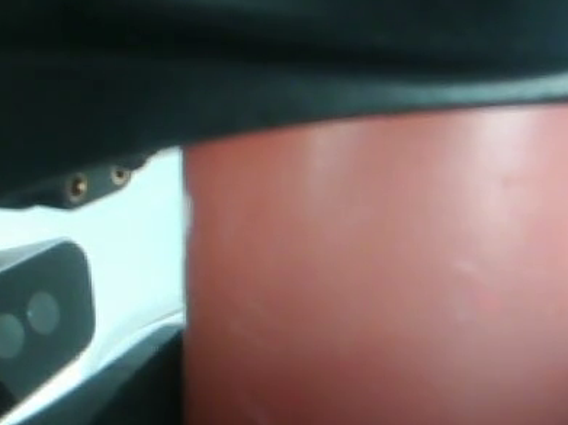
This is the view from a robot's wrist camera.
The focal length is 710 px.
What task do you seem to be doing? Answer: I seem to be handling or reaching for something right in front of my camera, but the exact task isn't clear.
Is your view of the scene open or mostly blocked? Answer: It is mostly blocked by things very close to the camera.
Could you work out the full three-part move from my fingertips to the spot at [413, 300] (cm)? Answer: right: 0.1 cm, then up: 4.0 cm, then back: 3.6 cm
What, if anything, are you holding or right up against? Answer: A smooth, reddish object
